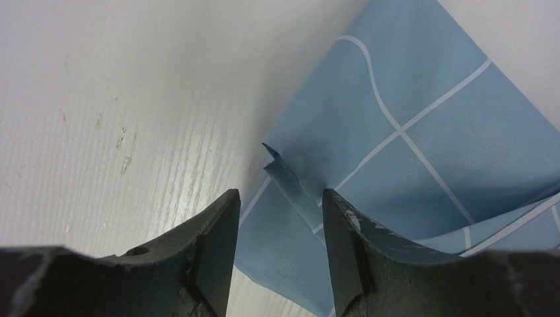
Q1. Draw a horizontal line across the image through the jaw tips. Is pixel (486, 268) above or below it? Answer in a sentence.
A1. In the image, pixel (486, 268) is below the jaw tips.

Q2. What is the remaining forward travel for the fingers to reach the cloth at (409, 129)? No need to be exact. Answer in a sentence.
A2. The remaining forward travel before the fingers are even with the cloth at (409, 129) is 0.03 metres.

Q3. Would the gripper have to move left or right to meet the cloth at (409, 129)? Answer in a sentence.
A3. Measured against the claw, the cloth at (409, 129) lies right.

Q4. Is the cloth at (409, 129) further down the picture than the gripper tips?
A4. No.

